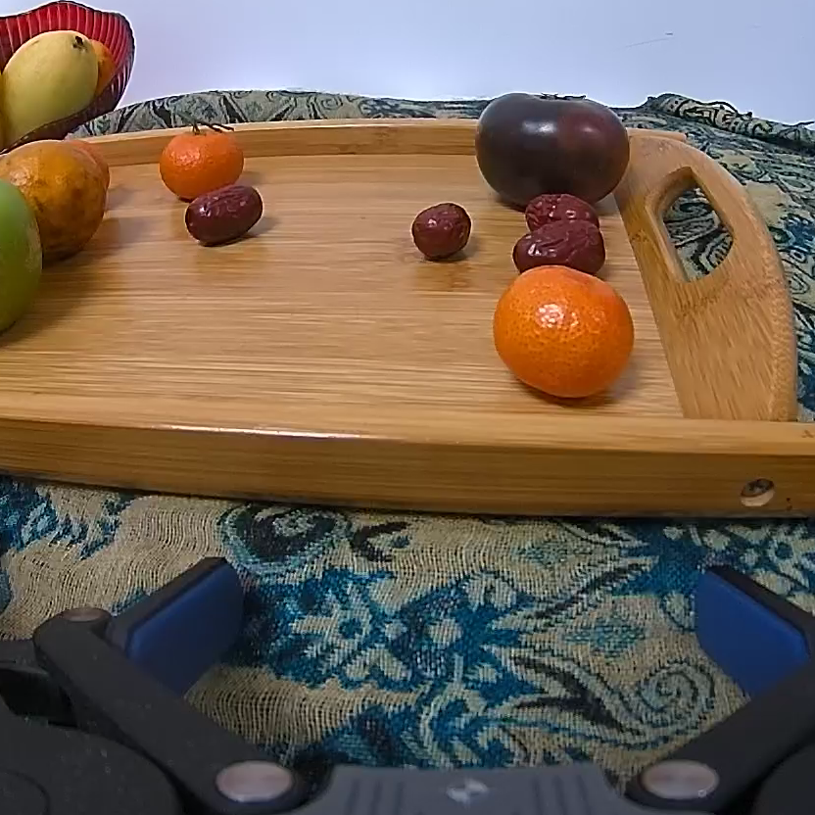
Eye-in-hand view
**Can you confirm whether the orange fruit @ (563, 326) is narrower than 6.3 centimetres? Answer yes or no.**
Yes

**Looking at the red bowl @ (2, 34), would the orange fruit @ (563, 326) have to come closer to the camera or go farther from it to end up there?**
farther

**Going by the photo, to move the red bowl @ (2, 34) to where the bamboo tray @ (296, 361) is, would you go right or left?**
right

